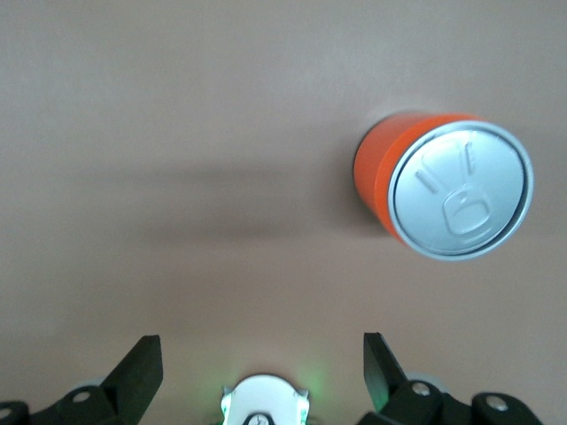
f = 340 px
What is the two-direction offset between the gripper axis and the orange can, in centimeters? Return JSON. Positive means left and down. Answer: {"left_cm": -19.7, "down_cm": -7.2}
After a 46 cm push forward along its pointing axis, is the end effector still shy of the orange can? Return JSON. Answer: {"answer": false}
